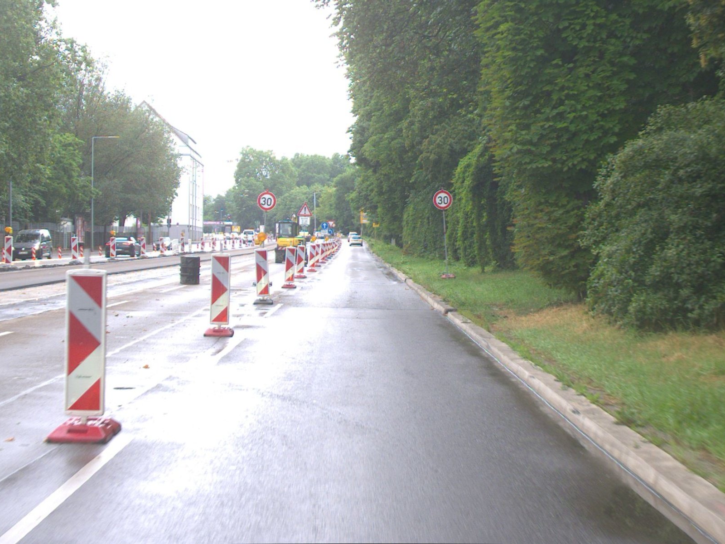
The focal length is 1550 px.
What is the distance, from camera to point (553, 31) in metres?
25.5

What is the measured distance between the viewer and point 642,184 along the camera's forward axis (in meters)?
21.1

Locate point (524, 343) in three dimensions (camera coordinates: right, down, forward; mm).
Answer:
(2072, 906, 19858)

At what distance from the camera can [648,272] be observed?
20.4 m

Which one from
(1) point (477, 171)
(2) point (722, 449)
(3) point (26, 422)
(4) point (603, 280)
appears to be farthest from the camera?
(1) point (477, 171)

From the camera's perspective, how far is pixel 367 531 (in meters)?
7.60

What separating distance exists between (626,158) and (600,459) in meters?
15.8

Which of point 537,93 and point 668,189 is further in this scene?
point 537,93

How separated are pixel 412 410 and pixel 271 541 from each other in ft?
19.0

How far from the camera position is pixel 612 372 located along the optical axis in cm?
1500

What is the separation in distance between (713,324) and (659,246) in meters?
1.32

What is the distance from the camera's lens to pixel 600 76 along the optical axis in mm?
25410

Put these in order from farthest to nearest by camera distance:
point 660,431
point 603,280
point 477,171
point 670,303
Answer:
point 477,171
point 603,280
point 670,303
point 660,431

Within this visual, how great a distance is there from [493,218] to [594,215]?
2660 cm

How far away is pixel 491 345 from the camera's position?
21.7m

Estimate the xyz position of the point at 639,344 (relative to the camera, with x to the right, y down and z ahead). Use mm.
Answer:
(3349, 871, 18811)

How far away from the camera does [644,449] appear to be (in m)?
10.2

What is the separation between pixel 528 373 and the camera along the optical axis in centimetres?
1751

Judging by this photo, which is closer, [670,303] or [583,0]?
[670,303]

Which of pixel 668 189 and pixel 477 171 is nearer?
pixel 668 189

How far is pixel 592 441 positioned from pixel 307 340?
11059 mm

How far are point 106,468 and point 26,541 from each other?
227 cm

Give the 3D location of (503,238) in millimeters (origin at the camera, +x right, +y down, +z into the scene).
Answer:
(4761, -1134, 52418)
